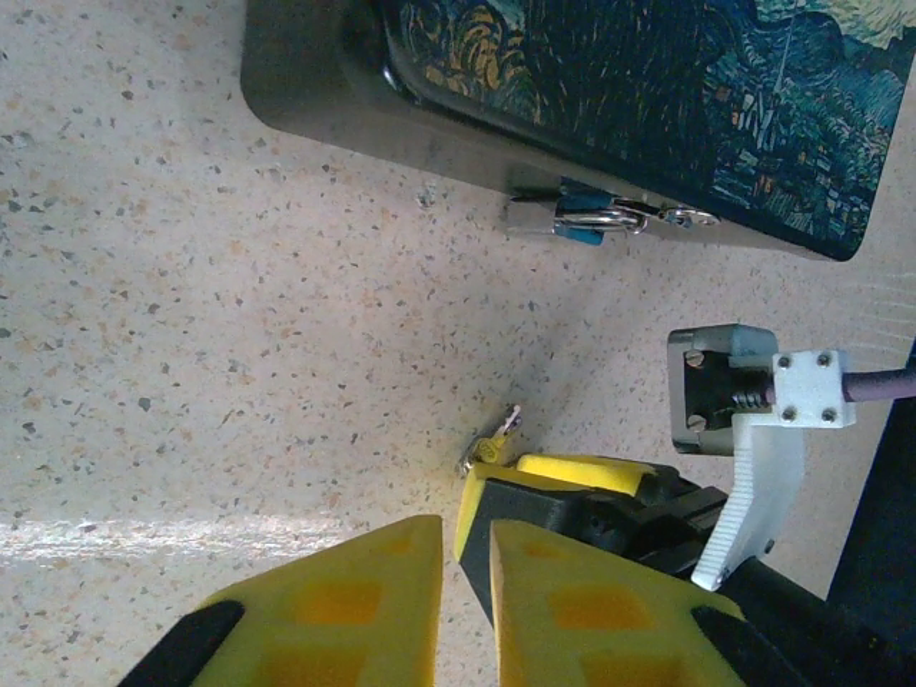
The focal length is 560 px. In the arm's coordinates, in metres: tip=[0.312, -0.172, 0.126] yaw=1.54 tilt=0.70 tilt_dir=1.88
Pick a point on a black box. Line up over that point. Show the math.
Black box: pixel (331, 102)
Going straight down, the gripper lands at: (247, 376)
Gap right in the image: about 0.008 m
Gap up in the image: about 0.077 m
Image right, in the arm's axes = (cos(yaw), sin(yaw)) = (cos(1.54), sin(1.54)) = (0.031, 1.000)
Image up, in the arm's axes = (-sin(yaw), cos(yaw)) = (-1.000, 0.031)
Move = gap right * image right + gap up * image up = 0.008 * (0.031, 1.000) + 0.077 * (-1.000, 0.031) = (-0.077, 0.010) m
Target = tip + move = (0.312, -0.172) + (-0.077, 0.010) = (0.235, -0.162) m
Distance to move = sqrt((-0.077)^2 + 0.010^2) = 0.078 m
Lined up already (within 0.02 m)? 0.078 >= 0.02, so no
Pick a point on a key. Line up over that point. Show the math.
Key: pixel (495, 437)
Going straight down, the gripper lands at: (247, 376)
Gap right in the image: about 0.106 m
Gap up in the image: about -0.049 m
Image right, in the arm's axes = (cos(yaw), sin(yaw)) = (cos(1.54), sin(1.54)) = (0.031, 1.000)
Image up, in the arm's axes = (-sin(yaw), cos(yaw)) = (-1.000, 0.031)
Move = gap right * image right + gap up * image up = 0.106 * (0.031, 1.000) + (-0.049) * (-1.000, 0.031) = (0.052, 0.104) m
Target = tip + move = (0.312, -0.172) + (0.052, 0.104) = (0.364, -0.068) m
Distance to move = sqrt(0.052^2 + 0.104^2) = 0.116 m
Lined up already (within 0.02 m)? 0.116 >= 0.02, so no
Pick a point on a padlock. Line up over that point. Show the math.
Padlock: pixel (534, 218)
Going straight down, the gripper lands at: (247, 376)
Gap right in the image: about 0.104 m
Gap up in the image: about 0.048 m
Image right, in the arm's axes = (cos(yaw), sin(yaw)) = (cos(1.54), sin(1.54)) = (0.031, 1.000)
Image up, in the arm's axes = (-sin(yaw), cos(yaw)) = (-1.000, 0.031)
Move = gap right * image right + gap up * image up = 0.104 * (0.031, 1.000) + 0.048 * (-1.000, 0.031) = (-0.045, 0.105) m
Target = tip + move = (0.312, -0.172) + (-0.045, 0.105) = (0.267, -0.067) m
Distance to move = sqrt((-0.045)^2 + 0.105^2) = 0.114 m
Lined up already (within 0.02 m)? 0.114 >= 0.02, so no
